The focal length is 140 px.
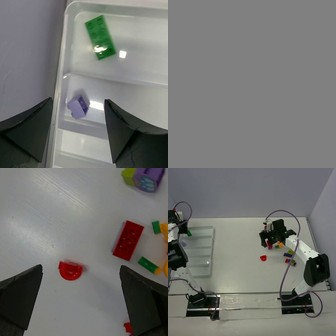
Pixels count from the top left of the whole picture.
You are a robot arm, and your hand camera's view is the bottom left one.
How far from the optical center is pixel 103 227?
0.895 ft

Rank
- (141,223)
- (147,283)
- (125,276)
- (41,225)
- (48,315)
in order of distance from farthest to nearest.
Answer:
(48,315), (41,225), (141,223), (125,276), (147,283)

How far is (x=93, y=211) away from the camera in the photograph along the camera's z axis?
270mm

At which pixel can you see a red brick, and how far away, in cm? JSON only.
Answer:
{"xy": [128, 240], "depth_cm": 23.5}

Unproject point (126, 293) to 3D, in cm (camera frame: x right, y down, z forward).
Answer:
(3.8, 3.7, 12.2)

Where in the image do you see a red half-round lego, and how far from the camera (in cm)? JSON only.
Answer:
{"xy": [71, 270], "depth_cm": 27.7}

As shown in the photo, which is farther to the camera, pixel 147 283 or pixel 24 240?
pixel 24 240

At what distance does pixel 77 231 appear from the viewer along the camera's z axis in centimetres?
28.0

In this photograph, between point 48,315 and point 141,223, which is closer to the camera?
point 141,223

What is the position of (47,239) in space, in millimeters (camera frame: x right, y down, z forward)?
(-76, -26, 290)

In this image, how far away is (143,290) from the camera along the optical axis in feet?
0.28

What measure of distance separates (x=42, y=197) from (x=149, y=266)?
0.25m

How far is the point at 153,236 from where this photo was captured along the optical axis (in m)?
0.26

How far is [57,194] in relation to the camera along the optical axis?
10.78 inches

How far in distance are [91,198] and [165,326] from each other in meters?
0.25

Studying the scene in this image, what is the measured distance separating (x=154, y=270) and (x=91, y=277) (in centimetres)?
12.2

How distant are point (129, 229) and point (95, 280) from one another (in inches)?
5.00

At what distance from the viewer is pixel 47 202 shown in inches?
10.96

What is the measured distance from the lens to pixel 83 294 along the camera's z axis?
0.981 feet
